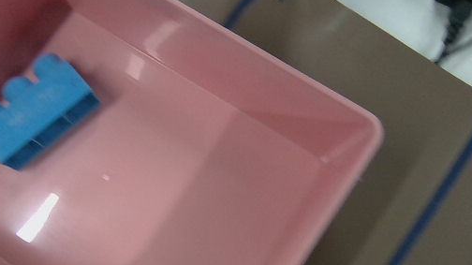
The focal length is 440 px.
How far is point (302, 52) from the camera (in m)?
0.39
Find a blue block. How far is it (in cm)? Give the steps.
Position in the image: (17, 129)
Opposite edges: (9, 81), (56, 140)
Size in the image = sqrt((56 - 9)^2 + (140 - 81)^2) = 75 px
Real size: about 6.1 cm
Depth = focal length * real size / size in the image = 440 * 6.1 / 75 = 35.8 cm
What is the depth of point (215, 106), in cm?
38.2
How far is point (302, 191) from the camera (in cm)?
36.9
